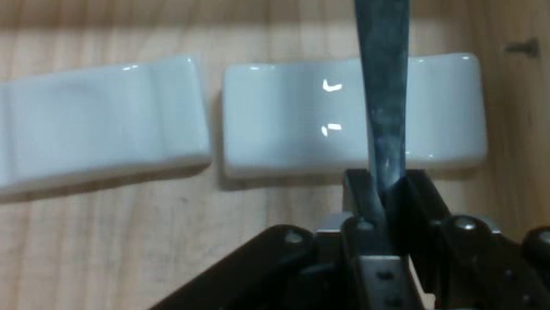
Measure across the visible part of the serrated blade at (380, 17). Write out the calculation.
Actual span: about 1.4 cm
Opposite edges: (357, 17), (409, 17)
Span in pixels = 409 - 357 = 52 px
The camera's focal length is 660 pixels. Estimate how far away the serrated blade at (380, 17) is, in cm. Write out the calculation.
Distance = focal length * actual span / span in pixels = 660 * 1.4 / 52 = 17.8 cm
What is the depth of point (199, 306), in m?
0.110
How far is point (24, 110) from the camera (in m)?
0.260
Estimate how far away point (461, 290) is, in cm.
12.2
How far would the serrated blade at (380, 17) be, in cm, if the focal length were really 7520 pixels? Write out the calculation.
Distance = focal length * actual span / span in pixels = 7520 * 1.4 / 52 = 202.5 cm
